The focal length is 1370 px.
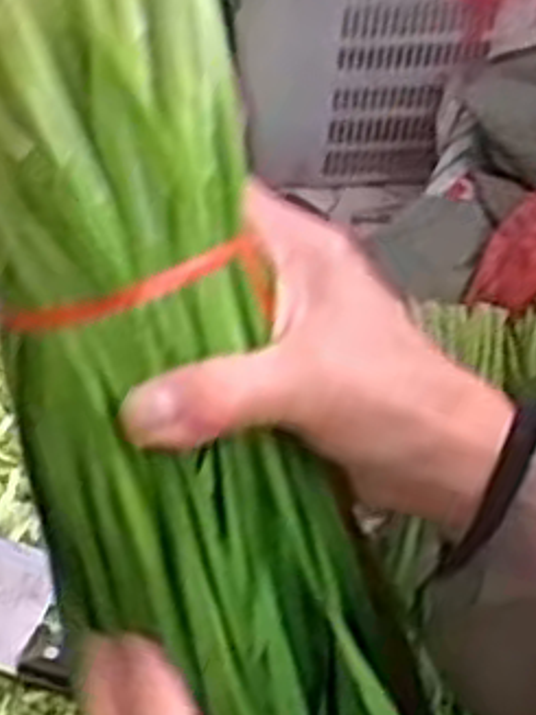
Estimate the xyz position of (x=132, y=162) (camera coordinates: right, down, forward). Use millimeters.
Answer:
(-36, -52, 371)

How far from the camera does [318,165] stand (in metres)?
1.726

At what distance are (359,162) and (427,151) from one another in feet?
0.276

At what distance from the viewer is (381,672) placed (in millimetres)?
468

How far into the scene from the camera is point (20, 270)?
37.7cm

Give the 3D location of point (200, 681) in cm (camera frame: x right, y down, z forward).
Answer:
(-2.2, 10.5, 43.5)

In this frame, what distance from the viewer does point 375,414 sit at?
16.27 inches

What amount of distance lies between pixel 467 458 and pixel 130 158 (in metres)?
0.141

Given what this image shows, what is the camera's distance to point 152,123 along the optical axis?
370 mm

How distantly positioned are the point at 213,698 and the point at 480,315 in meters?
1.062

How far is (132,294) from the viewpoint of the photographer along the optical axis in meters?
0.387

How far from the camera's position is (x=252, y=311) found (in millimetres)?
414

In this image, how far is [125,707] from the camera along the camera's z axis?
441mm

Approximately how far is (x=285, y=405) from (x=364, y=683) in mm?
120

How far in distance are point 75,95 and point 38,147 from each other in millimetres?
20

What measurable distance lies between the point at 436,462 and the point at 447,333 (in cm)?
104.4

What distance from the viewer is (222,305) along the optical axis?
404 millimetres

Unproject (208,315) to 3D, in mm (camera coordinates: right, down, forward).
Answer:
(-17, -12, 403)
